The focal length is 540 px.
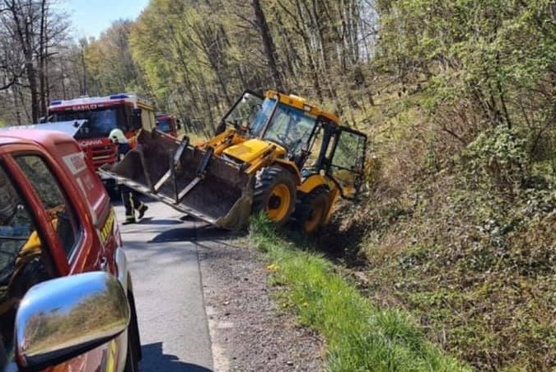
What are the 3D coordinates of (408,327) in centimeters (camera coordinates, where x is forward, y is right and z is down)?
(472, 115, 125)

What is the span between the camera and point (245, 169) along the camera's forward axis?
8.89 metres

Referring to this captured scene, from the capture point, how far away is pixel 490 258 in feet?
23.1

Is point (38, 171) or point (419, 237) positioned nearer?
point (38, 171)

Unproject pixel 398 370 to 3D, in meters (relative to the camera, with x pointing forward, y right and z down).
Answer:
(3.65, 0.82, 1.26)

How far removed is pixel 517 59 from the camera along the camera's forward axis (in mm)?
6913

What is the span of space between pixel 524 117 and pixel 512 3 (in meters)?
2.26

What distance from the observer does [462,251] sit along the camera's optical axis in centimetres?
745

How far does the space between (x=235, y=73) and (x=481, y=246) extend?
1511 inches

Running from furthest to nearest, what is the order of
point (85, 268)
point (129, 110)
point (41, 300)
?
point (129, 110), point (85, 268), point (41, 300)

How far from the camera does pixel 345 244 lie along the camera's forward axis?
10.5 meters

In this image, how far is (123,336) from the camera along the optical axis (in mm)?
2836

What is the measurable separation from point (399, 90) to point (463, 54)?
5.21 metres

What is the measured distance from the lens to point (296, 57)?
28517 mm

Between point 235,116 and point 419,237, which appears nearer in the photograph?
point 419,237

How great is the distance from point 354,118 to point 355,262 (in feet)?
38.0

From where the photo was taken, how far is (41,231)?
2.15m

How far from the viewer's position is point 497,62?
7.04 metres

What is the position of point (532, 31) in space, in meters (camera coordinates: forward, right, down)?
(6.77, 3.24, -1.96)

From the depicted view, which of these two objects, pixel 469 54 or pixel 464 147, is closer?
pixel 469 54

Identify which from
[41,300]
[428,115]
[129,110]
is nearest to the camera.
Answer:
[41,300]

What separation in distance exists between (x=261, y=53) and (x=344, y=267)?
2499 cm

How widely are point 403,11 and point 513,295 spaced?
5167 millimetres
